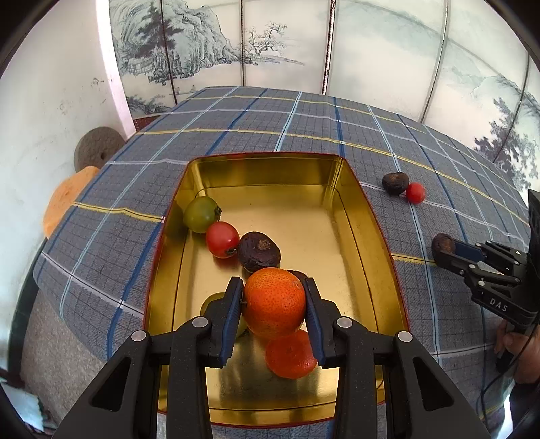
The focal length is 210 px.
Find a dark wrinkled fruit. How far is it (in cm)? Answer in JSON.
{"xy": [259, 252], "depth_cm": 16.7}
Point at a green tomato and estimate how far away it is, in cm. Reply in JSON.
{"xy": [201, 214], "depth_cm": 18.6}
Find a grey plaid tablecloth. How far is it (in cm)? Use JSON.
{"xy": [257, 118], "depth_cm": 38.0}
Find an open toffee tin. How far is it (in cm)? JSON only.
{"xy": [371, 216], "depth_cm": 16.4}
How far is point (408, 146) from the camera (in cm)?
35.1
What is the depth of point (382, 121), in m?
0.424
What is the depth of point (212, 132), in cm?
34.3
